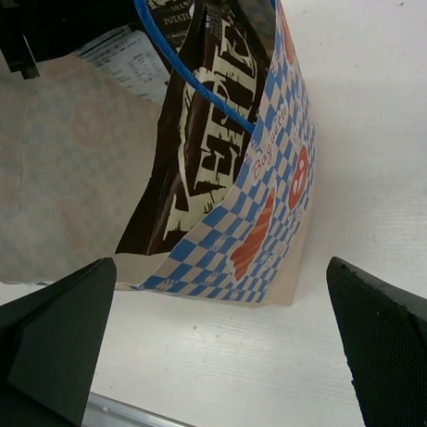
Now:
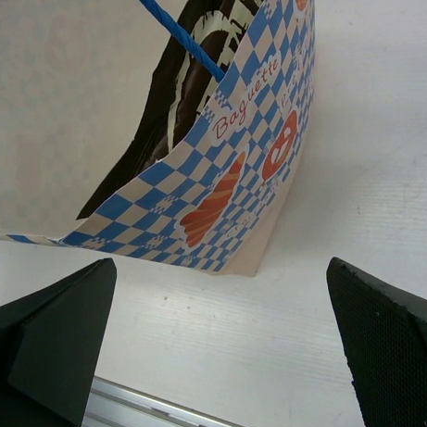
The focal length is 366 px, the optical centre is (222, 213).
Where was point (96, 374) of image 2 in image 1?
[127, 404]
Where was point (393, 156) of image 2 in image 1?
[404, 188]
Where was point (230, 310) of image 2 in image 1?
[257, 337]
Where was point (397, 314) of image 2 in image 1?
on the gripper
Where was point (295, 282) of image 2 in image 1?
[319, 308]
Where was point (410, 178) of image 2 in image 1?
[422, 207]
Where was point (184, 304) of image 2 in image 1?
[212, 332]
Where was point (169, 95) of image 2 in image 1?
moved
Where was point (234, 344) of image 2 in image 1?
[262, 370]
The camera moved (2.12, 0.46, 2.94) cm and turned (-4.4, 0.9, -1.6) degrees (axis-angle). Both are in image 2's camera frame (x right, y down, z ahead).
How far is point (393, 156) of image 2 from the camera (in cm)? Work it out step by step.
Match in image 1: (404, 188)
Lens distortion: small
With the camera's turn undone = (404, 188) rotated by (4.4, -0.9, 1.6) degrees = (399, 165)
Shift in y = 165 - 156 = 9 px, too small to triangulate
Depth by eye ~ 36.0 cm
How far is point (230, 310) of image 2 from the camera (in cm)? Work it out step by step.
Match in image 1: (257, 337)
Lens distortion: small
With the camera's turn undone = (257, 337) rotated by (4.4, -0.9, 1.6) degrees = (247, 307)
Shift in x = 247 - 230 = 17 px
Pixels from centre = 247 - 222 = 25 px
Depth = (focal length * move right - pixels from centre * move ahead) / shift = (366 * 2.12 - 25 * 2.94) / 17 = (775.92 - 73.5) / 17 = 702.42 / 17 = 41.3 cm
